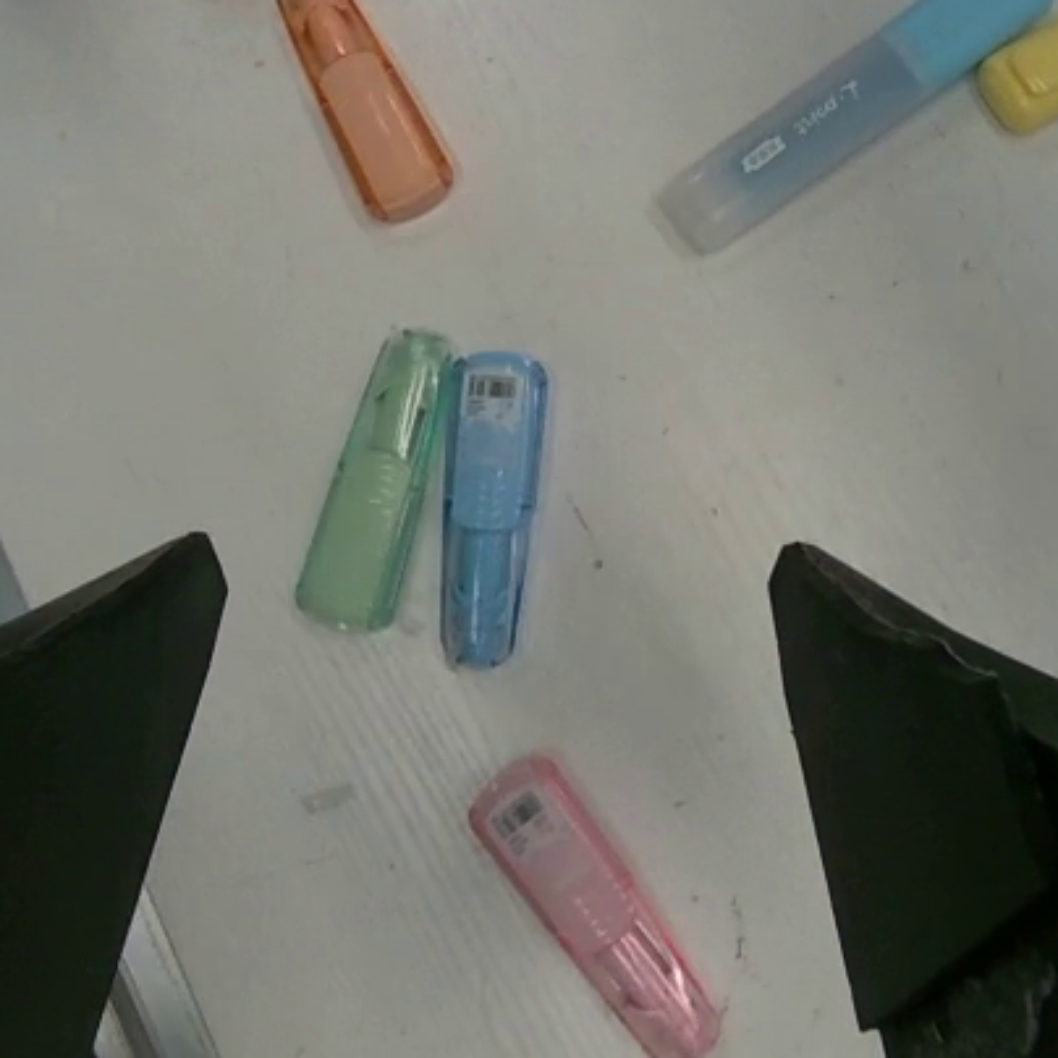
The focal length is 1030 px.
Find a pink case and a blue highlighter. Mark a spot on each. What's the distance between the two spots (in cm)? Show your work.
Pink case: at (527, 815), depth ≈ 26.3 cm
Blue highlighter: at (493, 436), depth ≈ 27.7 cm
Difference in the image plane ≈ 9.8 cm
Depth difference = 27.7 − 26.3 = 1.4 cm
Straight-line distance = √(difference in the image plane² + depth difference²) = √(9.8² + 1.4²) = 9.9 cm
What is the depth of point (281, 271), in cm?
30.5
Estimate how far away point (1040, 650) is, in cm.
26.8
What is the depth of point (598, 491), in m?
0.286
